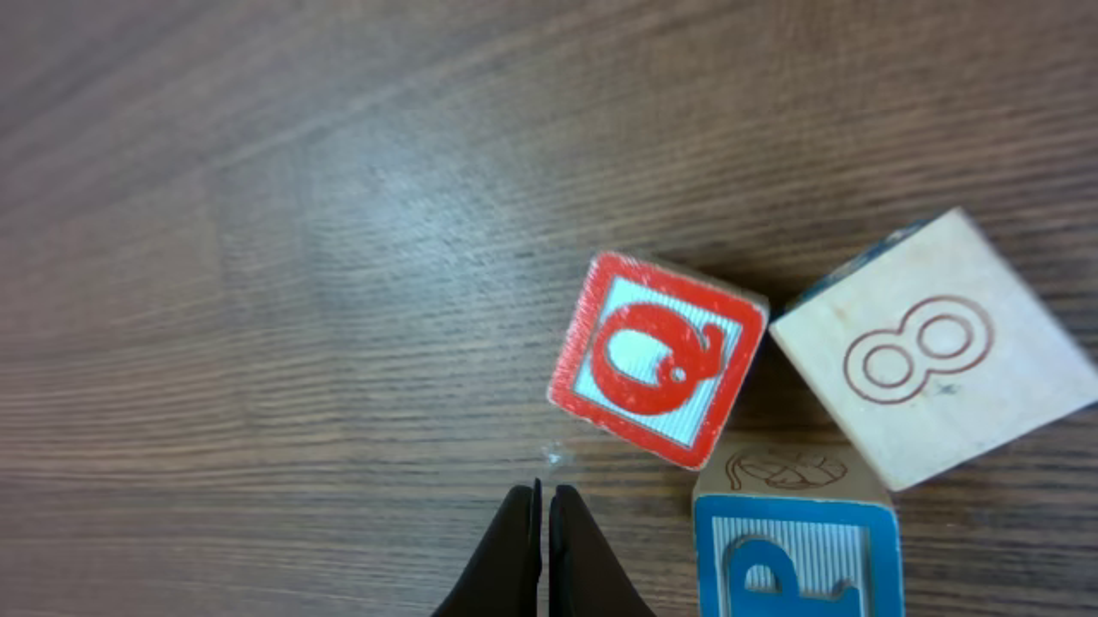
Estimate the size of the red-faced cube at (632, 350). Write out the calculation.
Actual span ≈ 2.9 cm
Edges: (570, 329), (739, 387)
Apparent span = sqrt((739 - 570)^2 + (387 - 329)^2) = 179 px
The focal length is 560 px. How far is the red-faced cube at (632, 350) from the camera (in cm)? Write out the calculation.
Depth = focal length * actual span / apparent span = 560 * 2.9 / 179 = 9.1 cm
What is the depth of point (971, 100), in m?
0.097
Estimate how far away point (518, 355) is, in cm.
13.5
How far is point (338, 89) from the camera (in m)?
0.152
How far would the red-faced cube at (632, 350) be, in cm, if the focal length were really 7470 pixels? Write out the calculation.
Depth = focal length * actual span / apparent span = 7470 * 2.9 / 179 = 121.0 cm
